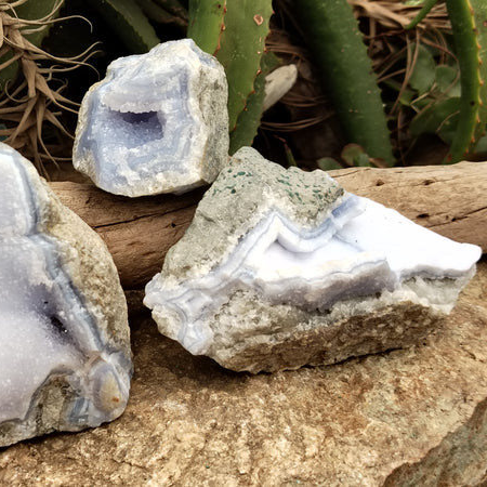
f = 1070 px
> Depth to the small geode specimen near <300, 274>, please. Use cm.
approximately 33.7cm
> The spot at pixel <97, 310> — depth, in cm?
approximately 33.0cm
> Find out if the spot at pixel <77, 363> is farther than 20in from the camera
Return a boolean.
false
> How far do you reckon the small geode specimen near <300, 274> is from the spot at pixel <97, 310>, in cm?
approximately 6.4cm
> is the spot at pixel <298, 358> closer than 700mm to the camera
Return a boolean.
true
